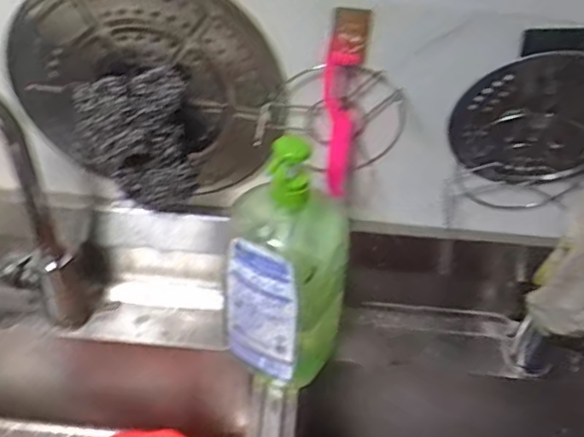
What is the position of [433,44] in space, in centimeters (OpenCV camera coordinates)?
(14.1, -17.3, 61.9)

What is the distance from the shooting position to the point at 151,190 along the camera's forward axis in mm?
651

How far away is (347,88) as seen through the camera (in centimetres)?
57.9

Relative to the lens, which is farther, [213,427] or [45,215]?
[213,427]

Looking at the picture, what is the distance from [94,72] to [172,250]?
232mm

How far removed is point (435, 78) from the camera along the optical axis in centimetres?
69.9

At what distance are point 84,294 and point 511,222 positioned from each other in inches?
20.07

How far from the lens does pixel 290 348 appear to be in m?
0.622

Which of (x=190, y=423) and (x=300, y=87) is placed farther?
(x=190, y=423)

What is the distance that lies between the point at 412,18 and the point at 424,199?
19.5 cm

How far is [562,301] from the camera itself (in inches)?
20.30

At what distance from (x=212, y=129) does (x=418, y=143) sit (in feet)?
0.695

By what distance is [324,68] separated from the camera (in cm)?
56.4

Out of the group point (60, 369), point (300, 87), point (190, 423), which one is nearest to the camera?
point (300, 87)

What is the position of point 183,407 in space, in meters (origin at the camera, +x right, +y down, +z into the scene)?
(-0.151, 0.265, 0.870)

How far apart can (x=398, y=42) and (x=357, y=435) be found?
0.533 metres

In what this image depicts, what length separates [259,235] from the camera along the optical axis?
0.561 meters

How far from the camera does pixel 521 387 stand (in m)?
0.713

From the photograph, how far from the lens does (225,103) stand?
611mm

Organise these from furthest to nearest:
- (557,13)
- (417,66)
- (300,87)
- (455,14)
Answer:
(417,66)
(300,87)
(455,14)
(557,13)

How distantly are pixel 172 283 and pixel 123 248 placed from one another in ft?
0.253

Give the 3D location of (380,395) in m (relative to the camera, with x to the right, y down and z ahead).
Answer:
(0.111, 0.223, 0.783)

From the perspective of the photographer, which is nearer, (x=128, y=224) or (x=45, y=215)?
(x=45, y=215)
